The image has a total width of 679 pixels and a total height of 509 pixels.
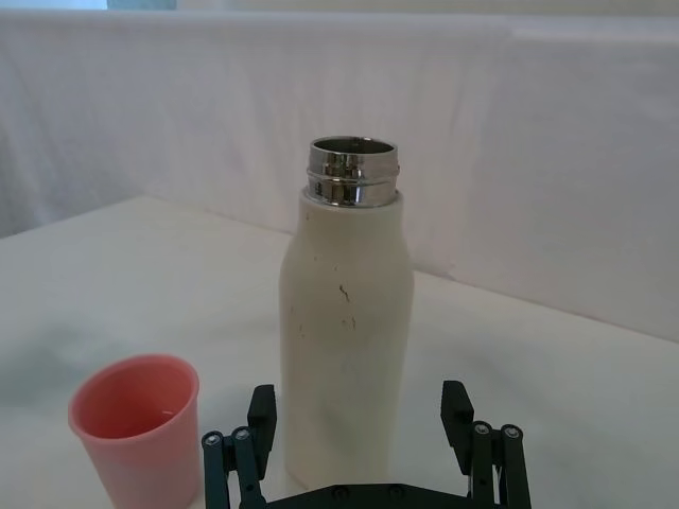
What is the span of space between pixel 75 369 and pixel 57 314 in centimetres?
10.9

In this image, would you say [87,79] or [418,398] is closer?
[418,398]

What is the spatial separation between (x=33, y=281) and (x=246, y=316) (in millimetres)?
280

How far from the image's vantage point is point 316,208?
182mm

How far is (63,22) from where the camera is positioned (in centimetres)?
67.7

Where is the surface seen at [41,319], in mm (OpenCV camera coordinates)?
(-317, 62, 437)

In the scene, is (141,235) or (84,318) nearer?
(84,318)

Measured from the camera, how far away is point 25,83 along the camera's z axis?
78.8 centimetres

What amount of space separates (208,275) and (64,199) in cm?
58.9

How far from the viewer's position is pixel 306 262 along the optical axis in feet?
0.626

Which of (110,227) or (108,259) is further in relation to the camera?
(110,227)

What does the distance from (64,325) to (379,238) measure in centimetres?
39.8

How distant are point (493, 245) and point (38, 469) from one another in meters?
0.470

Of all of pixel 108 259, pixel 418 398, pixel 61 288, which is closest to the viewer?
pixel 418 398

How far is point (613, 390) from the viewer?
37.6 centimetres

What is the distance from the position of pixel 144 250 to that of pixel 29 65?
1.573ft

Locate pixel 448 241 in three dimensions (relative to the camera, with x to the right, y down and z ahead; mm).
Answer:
(131, -25, 521)

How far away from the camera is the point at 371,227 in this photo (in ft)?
0.593

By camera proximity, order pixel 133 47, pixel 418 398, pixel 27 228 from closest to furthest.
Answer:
pixel 418 398
pixel 133 47
pixel 27 228

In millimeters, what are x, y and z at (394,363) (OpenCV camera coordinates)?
(27, 53, 216)

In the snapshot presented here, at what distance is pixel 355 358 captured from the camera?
201 millimetres

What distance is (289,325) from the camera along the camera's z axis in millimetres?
209

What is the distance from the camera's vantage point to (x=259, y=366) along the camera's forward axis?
0.385 m
